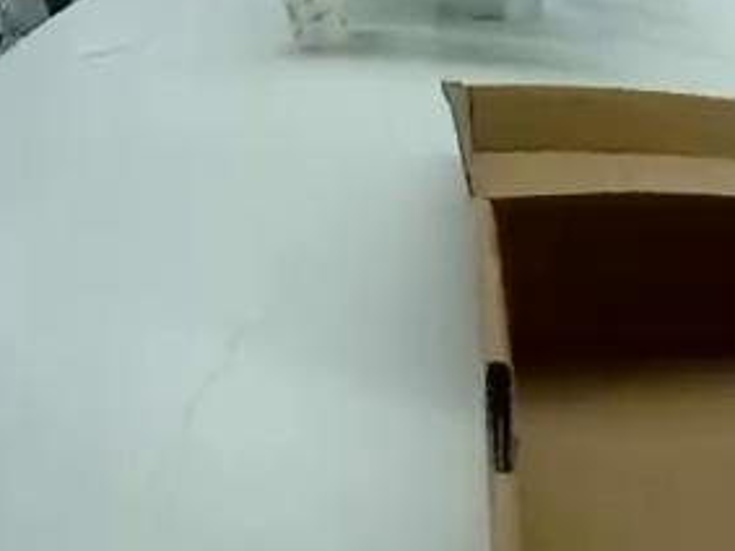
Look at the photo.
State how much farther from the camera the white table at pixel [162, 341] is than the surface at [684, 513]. Roughly 0.114 meters.
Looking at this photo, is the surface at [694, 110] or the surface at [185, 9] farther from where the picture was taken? The surface at [185, 9].
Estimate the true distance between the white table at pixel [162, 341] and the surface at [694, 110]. Roughly 0.322 meters.
